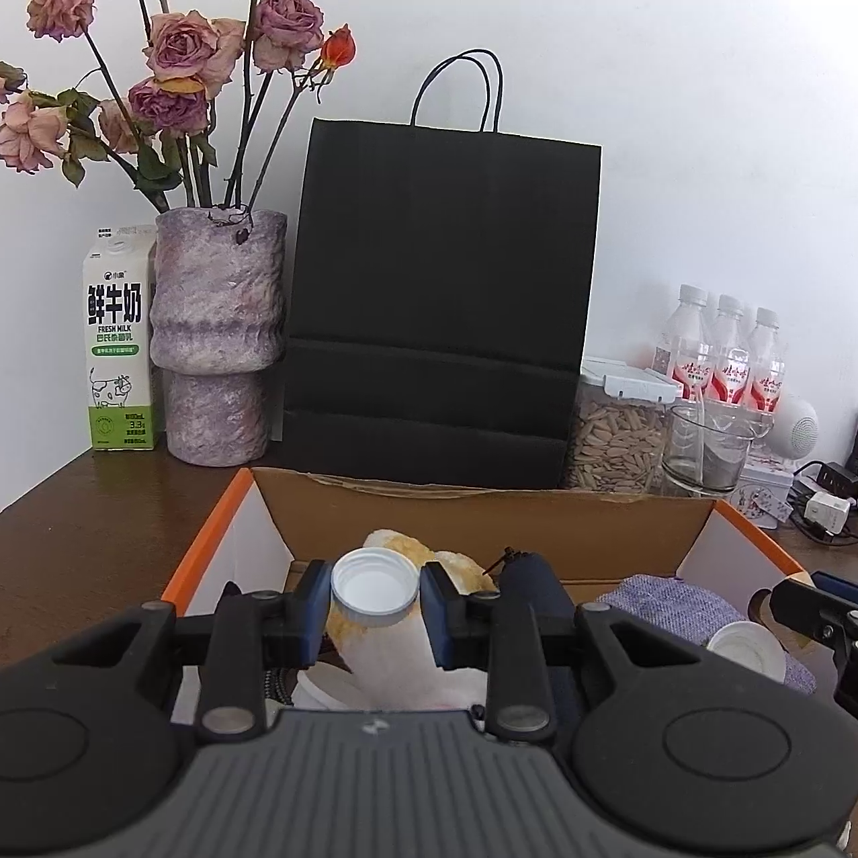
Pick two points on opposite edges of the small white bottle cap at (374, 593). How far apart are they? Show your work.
True size: about 2.3 cm
Edge pixels: (374, 547), (374, 626)
Apparent size = 626 - 547 = 79 px
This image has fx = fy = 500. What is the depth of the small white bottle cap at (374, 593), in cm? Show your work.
Distance = focal length * true size / apparent size = 500 * 2.3 / 79 = 14.6 cm
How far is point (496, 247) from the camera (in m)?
0.383
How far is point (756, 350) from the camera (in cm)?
46.1
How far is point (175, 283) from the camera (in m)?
0.397
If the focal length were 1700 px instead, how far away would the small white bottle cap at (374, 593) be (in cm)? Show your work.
Distance = focal length * true size / apparent size = 1700 * 2.3 / 79 = 49.5 cm
